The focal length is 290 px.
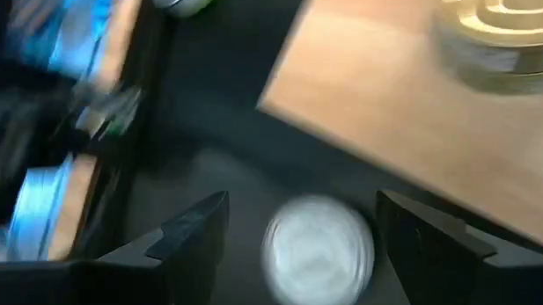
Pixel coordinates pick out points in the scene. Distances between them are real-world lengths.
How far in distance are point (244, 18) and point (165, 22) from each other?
0.142 m

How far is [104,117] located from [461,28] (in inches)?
16.28

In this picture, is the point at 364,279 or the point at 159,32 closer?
the point at 364,279

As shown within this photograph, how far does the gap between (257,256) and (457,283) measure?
0.236 m

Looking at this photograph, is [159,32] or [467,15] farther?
[159,32]

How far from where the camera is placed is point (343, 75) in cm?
20.9

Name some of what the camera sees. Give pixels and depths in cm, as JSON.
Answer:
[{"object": "silver-lidded tin", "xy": [318, 249], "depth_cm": 21.7}, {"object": "gold-lidded tin", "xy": [502, 38], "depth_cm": 14.1}, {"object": "shelf", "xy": [378, 108], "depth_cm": 19.3}]

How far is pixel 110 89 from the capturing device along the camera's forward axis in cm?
42.9

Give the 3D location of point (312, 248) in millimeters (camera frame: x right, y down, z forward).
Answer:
(32, 73, 218)

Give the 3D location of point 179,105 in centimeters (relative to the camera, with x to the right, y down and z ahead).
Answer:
(-11.8, -6.0, 37.5)

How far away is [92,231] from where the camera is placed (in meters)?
0.409

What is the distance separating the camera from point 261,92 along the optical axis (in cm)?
30.4

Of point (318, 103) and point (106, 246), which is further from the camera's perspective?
point (106, 246)

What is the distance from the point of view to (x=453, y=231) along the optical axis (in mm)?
70

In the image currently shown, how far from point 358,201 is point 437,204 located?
5.8 centimetres

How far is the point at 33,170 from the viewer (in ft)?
1.043

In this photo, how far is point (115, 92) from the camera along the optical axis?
1.379 ft

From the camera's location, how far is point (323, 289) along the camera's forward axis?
21.0 centimetres
